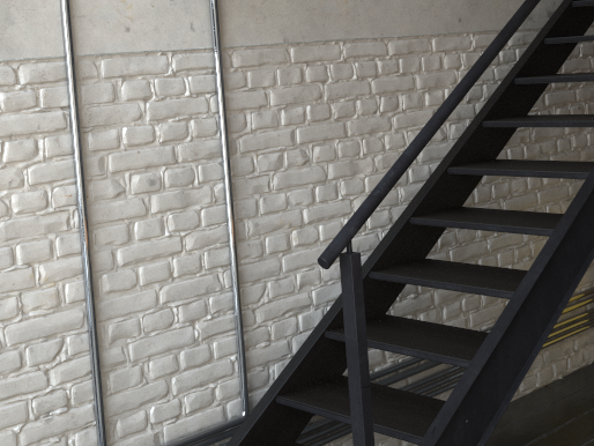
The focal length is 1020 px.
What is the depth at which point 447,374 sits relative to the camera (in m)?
4.55

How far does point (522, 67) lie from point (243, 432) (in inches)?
79.1

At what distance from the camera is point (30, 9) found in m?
3.09

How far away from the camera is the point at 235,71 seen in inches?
143

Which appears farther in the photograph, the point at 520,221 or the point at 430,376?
the point at 430,376

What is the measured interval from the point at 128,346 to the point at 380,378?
122cm

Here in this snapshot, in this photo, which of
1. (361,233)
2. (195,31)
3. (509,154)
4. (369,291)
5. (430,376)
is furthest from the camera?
(509,154)

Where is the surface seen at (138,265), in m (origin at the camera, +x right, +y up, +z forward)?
(-0.52, -0.13, 3.44)

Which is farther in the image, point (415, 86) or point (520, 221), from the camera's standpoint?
point (415, 86)

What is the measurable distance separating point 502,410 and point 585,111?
7.78 ft

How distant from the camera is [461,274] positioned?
3.67m

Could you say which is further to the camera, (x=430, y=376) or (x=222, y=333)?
(x=430, y=376)

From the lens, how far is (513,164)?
403 cm

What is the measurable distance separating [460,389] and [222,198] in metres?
1.08

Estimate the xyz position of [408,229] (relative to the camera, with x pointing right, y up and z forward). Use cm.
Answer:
(43, -2, 397)

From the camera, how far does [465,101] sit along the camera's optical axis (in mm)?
4508

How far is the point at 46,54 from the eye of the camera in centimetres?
314

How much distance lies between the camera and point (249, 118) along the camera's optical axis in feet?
12.1

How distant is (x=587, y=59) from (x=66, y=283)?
10.1ft

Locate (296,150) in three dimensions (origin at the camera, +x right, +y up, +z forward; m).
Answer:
(0.00, 0.27, 3.86)

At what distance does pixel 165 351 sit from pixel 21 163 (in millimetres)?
834

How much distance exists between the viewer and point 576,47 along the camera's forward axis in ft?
16.6

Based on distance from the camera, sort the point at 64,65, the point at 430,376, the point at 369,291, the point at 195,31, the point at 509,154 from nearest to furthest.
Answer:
1. the point at 64,65
2. the point at 195,31
3. the point at 369,291
4. the point at 430,376
5. the point at 509,154
